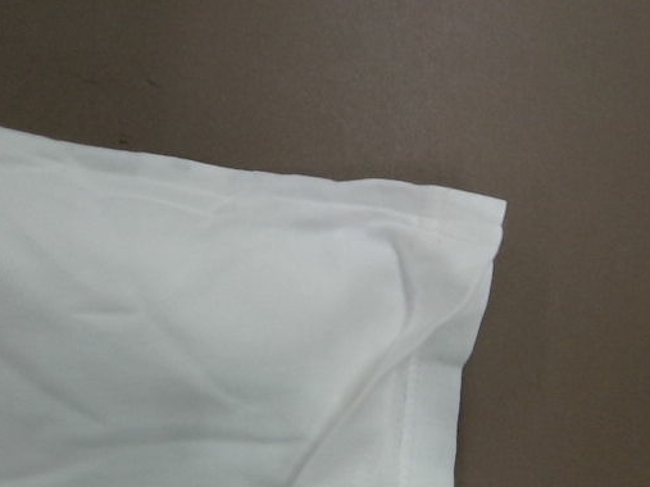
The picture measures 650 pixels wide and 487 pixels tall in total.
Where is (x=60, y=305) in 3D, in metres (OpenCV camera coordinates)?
(-0.065, 0.015, 0.147)

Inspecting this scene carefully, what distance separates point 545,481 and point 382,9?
16.5 centimetres

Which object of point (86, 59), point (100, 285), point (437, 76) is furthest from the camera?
point (437, 76)

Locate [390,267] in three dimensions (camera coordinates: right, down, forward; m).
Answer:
(0.019, 0.007, 0.170)

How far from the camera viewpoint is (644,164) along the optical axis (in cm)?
21.5

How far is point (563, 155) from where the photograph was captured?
20.9 centimetres

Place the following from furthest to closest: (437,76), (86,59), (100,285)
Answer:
(437,76) > (86,59) > (100,285)

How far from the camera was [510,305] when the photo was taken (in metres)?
0.20

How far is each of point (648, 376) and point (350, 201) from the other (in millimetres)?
122

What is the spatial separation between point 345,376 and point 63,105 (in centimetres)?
11.5

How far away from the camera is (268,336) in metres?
0.15

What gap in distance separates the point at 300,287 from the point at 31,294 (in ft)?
0.22

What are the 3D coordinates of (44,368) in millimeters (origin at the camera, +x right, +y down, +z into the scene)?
(-69, 31, 148)

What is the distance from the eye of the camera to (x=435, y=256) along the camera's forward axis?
0.565 feet

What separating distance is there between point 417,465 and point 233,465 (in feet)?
0.17

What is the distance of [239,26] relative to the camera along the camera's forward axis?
0.19 meters

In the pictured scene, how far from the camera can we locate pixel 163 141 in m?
0.18

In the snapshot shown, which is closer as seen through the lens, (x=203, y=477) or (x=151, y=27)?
(x=203, y=477)

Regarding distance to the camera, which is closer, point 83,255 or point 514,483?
point 83,255

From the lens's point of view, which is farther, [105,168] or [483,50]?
[483,50]

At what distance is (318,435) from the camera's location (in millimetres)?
155

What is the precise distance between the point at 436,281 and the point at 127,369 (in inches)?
3.42

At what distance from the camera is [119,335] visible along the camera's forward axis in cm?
14.9
